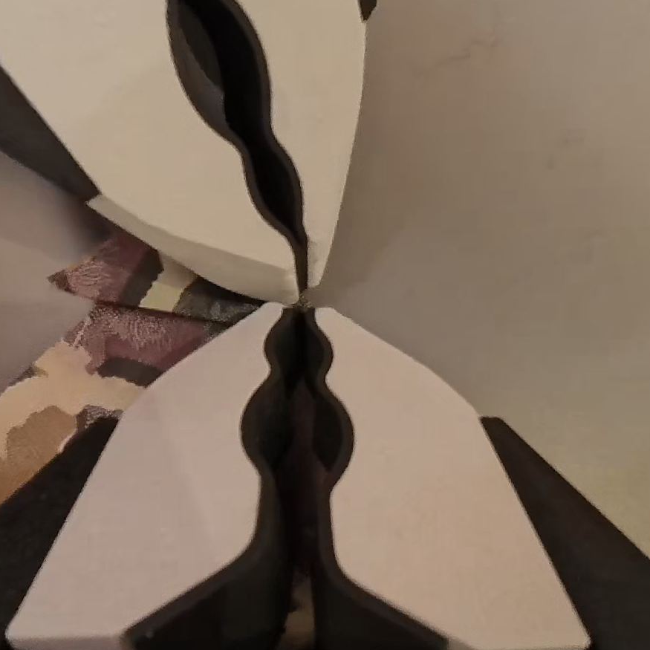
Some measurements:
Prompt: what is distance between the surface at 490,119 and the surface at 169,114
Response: About 3.7 in

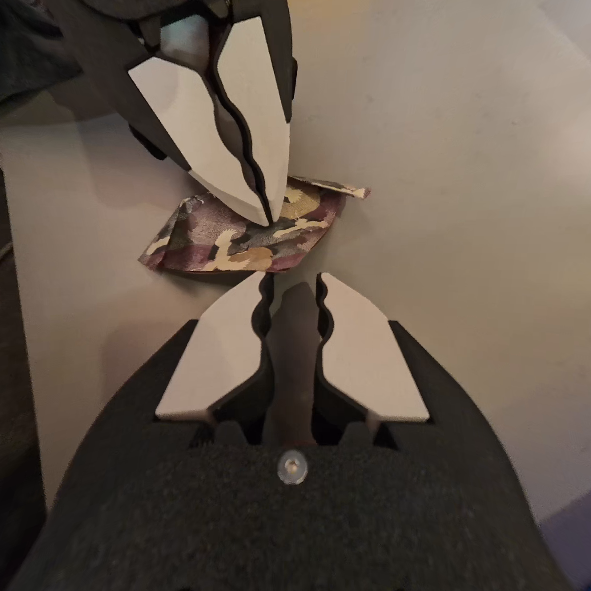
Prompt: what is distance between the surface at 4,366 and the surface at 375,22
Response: About 15.4 in

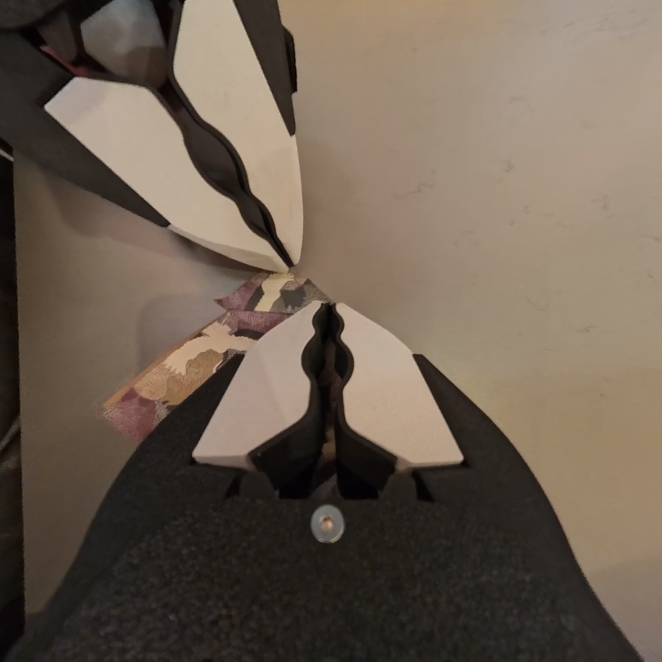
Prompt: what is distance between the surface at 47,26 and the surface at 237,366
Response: About 3.9 in

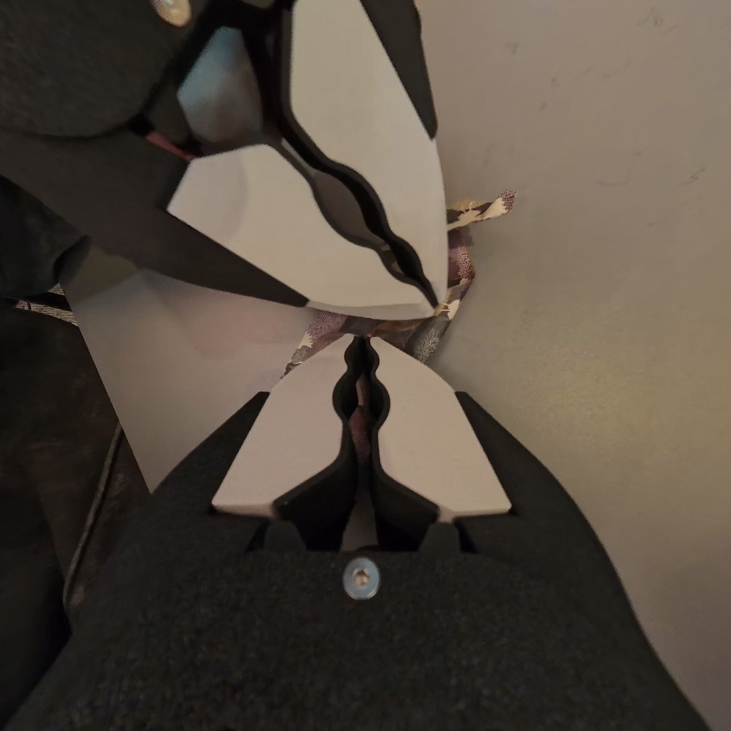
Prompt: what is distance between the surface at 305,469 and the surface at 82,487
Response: About 7.9 in

